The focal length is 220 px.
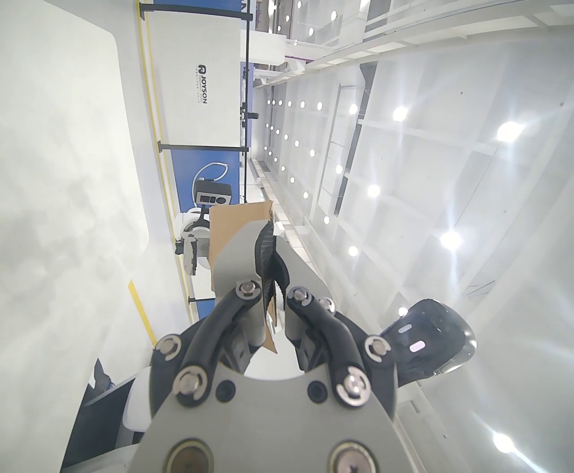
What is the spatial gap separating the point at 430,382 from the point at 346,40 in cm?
757.8

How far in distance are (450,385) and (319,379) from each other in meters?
5.246

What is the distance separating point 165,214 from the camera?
3070 millimetres

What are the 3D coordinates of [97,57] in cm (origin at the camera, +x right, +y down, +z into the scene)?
(-37.2, -38.5, 40.7)

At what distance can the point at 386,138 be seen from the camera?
14.902ft

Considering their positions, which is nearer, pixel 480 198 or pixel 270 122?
pixel 480 198

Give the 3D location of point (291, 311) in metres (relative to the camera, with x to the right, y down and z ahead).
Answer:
(0.007, 0.029, 0.088)

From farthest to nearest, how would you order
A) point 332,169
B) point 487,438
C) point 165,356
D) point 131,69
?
point 332,169
point 487,438
point 131,69
point 165,356

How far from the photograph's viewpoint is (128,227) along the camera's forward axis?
60.3cm

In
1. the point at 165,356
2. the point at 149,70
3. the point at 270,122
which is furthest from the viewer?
the point at 270,122

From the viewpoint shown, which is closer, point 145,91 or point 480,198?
point 145,91

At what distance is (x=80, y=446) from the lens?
559 mm

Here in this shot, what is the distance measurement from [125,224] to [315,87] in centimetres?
815.3

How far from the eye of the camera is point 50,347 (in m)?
0.296

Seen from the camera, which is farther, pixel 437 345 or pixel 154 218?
pixel 154 218

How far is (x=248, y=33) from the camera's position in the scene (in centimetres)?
225.9

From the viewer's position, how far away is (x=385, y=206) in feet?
15.217

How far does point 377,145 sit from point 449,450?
19.880 feet

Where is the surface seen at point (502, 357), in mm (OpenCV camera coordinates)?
(3333, 1701, 2832)

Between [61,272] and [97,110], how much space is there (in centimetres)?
34.5

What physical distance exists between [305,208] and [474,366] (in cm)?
618.4

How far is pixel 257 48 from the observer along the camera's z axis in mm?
4750

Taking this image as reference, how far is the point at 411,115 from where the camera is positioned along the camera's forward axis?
3.922 metres
